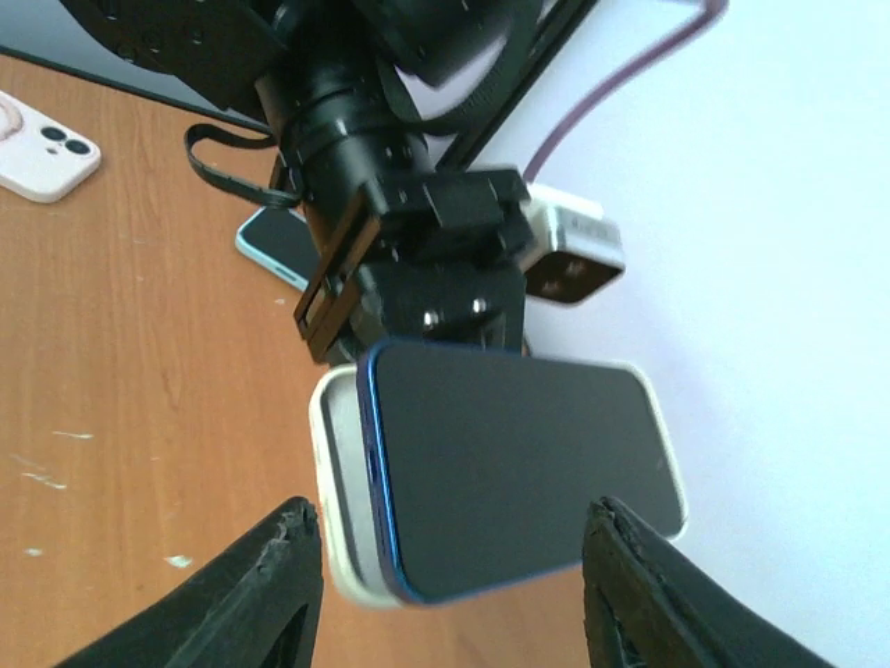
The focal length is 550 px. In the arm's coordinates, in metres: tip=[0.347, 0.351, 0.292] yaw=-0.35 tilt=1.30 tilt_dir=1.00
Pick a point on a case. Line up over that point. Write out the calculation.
Case: at (338, 473)
Going straight down, the gripper lands: below the image
Offset right in the image ≈ 0.007 m
Offset up in the image ≈ 0.038 m
Image right, in the arm's axes = (cos(yaw), sin(yaw)) = (cos(-0.35), sin(-0.35)) = (0.939, -0.343)
Image up, in the arm's axes = (-sin(yaw), cos(yaw)) = (0.343, 0.939)
Move = offset right × image right + offset up × image up = 0.007 × (0.939, -0.343) + 0.038 × (0.343, 0.939) = (0.020, 0.033) m
Target = tip + move = (0.347, 0.351) + (0.020, 0.033) = (0.367, 0.384) m
Length of the move = √(0.020² + 0.033²) = 0.039 m
Already lined up (within 0.02 m)? 0.039 ≥ 0.02, so no
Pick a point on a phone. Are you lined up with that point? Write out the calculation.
Phone: at (522, 459)
Going straight down, the gripper lands: below the image
Offset right in the image ≈ 0.053 m
Offset up in the image ≈ 0.044 m
Image right, in the arm's axes = (cos(yaw), sin(yaw)) = (cos(-0.35), sin(-0.35)) = (0.939, -0.343)
Image up, in the arm's axes = (-sin(yaw), cos(yaw)) = (0.343, 0.939)
Move = offset right × image right + offset up × image up = 0.053 × (0.939, -0.343) + 0.044 × (0.343, 0.939) = (0.065, 0.023) m
Target = tip + move = (0.347, 0.351) + (0.065, 0.023) = (0.412, 0.374) m
Length of the move = √(0.065² + 0.023²) = 0.069 m
Lined up (within 0.02 m)? 0.069 ≥ 0.02, so no
